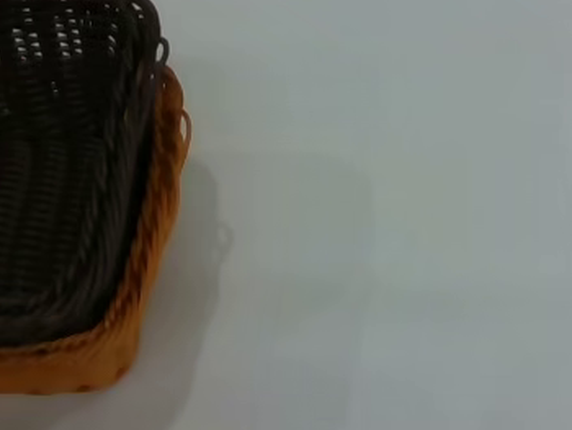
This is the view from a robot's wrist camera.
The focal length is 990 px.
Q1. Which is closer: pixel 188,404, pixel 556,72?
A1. Pixel 188,404.

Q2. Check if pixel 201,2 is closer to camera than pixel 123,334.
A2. No.

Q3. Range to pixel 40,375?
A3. 49.2cm.

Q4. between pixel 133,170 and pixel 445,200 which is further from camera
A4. Pixel 445,200.

